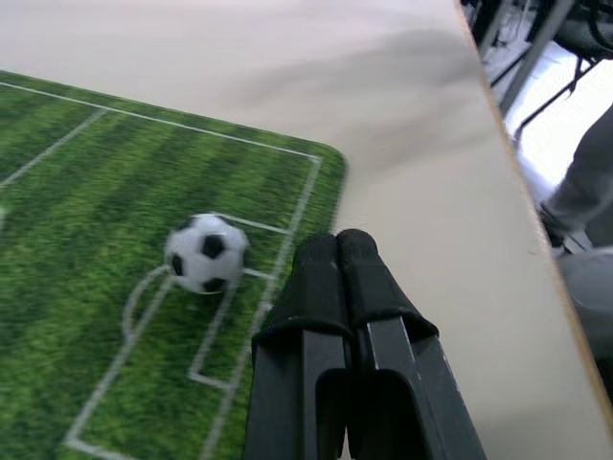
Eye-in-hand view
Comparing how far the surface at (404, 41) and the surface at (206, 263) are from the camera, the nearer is the surface at (206, 263).
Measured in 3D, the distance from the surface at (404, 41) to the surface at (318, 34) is 0.067 m.
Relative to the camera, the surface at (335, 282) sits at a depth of 0.070 m.
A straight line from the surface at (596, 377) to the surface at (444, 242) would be 0.061 m long.
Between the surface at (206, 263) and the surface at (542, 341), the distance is 0.107 m.
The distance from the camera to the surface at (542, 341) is 0.117 m.
